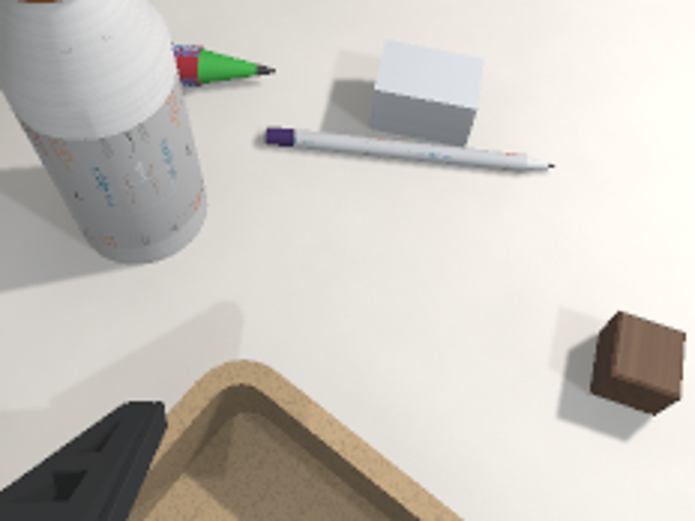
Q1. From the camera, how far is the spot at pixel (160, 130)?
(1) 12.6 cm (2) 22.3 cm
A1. 2

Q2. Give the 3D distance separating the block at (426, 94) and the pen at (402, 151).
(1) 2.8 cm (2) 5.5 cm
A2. 1

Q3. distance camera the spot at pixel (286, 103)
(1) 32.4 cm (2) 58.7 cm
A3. 1

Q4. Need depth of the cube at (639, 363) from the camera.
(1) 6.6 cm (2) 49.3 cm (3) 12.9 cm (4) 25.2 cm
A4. 4

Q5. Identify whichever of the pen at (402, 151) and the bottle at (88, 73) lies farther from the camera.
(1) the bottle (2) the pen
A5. 2

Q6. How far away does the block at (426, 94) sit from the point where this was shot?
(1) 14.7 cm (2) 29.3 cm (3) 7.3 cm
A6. 2

